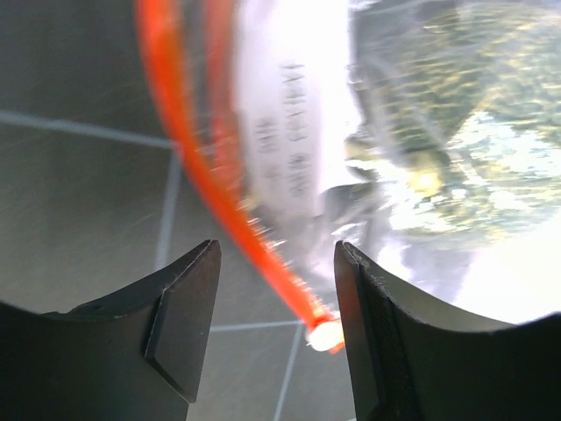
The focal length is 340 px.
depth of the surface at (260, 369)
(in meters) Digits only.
0.242

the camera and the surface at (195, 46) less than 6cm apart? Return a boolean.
false

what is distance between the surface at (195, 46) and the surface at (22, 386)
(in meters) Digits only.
0.153

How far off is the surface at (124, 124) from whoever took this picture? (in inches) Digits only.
6.3

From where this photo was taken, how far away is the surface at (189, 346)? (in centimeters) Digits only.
10.4

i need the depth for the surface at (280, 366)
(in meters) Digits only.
0.250

